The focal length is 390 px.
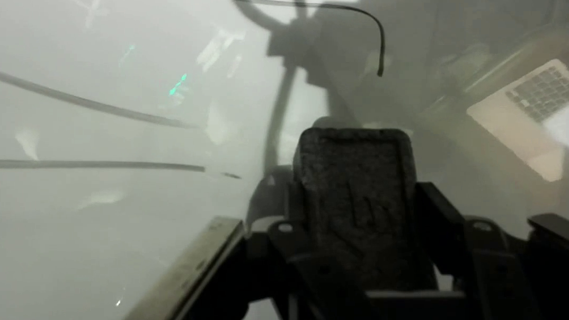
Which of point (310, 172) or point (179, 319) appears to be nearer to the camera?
point (179, 319)

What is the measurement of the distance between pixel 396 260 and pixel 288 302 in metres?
0.048

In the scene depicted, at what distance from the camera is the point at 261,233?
12.7 cm

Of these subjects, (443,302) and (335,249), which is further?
(335,249)

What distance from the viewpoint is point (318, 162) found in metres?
0.160

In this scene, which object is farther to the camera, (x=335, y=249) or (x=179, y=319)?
(x=335, y=249)

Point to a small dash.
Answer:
(231,175)

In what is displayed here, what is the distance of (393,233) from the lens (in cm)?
14.5

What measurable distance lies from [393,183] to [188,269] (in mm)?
93

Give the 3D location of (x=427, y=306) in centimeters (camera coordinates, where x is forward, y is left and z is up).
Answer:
(9.1, -3.4, -3.5)

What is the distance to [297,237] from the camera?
118mm

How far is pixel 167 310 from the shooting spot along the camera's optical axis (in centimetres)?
8.7

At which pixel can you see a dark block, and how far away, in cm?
(358, 200), 15.2 cm

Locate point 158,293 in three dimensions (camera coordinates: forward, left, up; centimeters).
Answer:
(9.3, 3.0, -3.2)

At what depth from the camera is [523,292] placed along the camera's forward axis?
86 mm

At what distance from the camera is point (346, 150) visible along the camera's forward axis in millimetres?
167

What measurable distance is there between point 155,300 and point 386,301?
55 mm

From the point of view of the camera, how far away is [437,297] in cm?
9.4

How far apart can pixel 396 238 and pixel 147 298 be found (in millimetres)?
91
